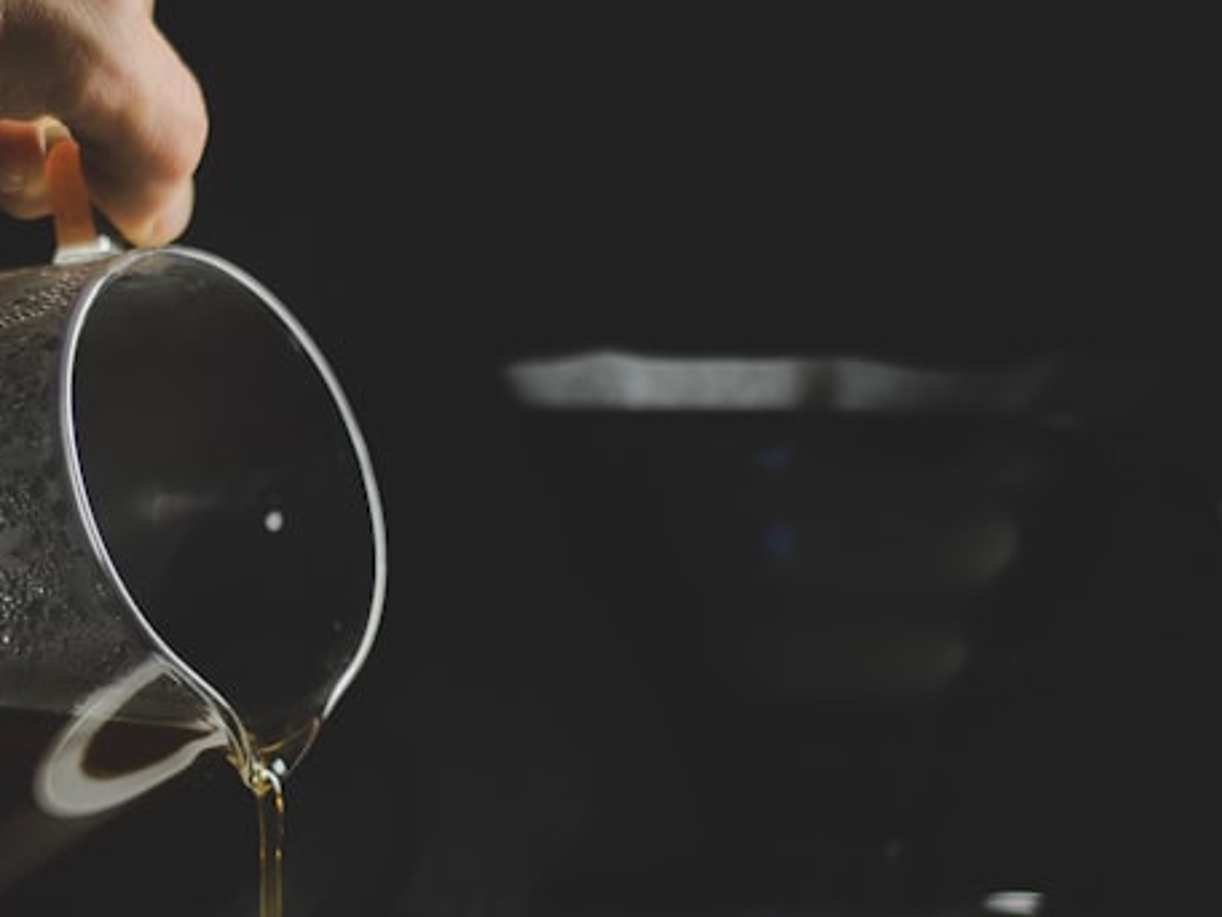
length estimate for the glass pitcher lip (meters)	0.086
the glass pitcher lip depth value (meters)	0.704
